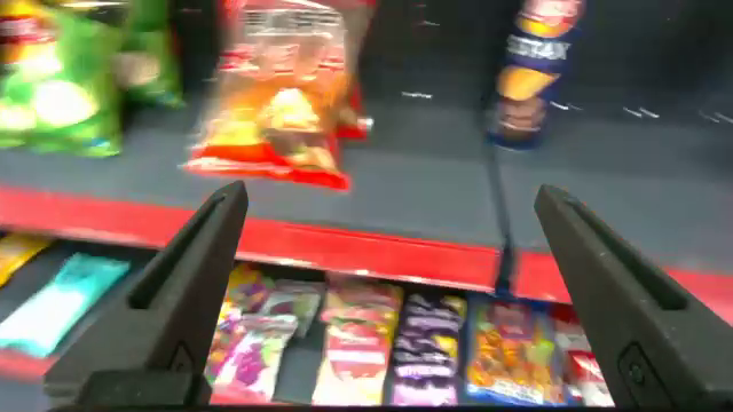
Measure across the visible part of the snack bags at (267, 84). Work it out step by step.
True size ≈ 15.3 cm
Edge pixels: (218, 77), (346, 95)
Apparent size = √((346 − 218)² + (95 − 77)²) = 129 px
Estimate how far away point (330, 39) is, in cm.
40.2
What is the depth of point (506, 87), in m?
0.438
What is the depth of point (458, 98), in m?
0.562
